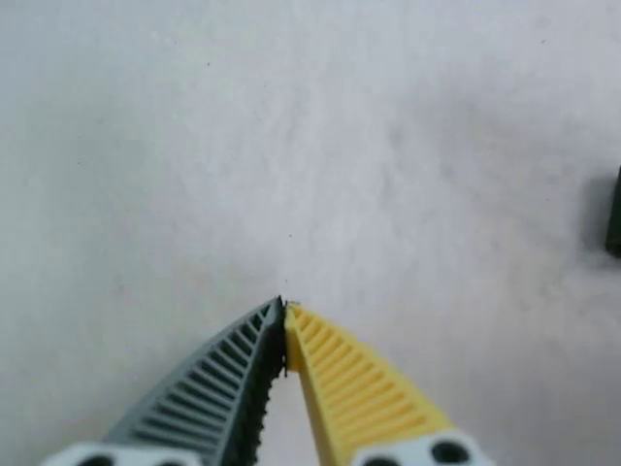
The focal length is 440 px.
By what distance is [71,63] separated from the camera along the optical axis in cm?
19.2

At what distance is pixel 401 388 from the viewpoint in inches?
3.67

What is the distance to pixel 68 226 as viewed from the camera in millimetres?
170

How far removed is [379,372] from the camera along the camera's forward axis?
99mm

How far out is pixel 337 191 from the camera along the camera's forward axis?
16.7 cm

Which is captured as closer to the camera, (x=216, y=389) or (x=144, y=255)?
(x=216, y=389)

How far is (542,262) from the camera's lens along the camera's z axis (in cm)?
15.5

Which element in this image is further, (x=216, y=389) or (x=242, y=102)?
(x=242, y=102)

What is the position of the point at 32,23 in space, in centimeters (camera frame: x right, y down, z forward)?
(-12.8, -9.7, 20.0)

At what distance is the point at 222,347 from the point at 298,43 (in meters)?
0.14

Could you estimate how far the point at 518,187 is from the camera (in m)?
0.16

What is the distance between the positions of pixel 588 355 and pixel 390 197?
0.277ft

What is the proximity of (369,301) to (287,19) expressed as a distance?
0.418ft

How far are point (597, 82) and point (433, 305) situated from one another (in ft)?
0.38

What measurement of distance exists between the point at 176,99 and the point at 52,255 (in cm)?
7.8

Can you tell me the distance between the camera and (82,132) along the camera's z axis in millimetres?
182

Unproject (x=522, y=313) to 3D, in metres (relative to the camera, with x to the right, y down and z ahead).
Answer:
(0.072, 0.027, 0.150)

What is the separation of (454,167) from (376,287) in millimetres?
56

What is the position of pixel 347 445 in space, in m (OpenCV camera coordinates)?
(0.007, 0.038, 0.080)

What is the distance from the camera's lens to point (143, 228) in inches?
6.59
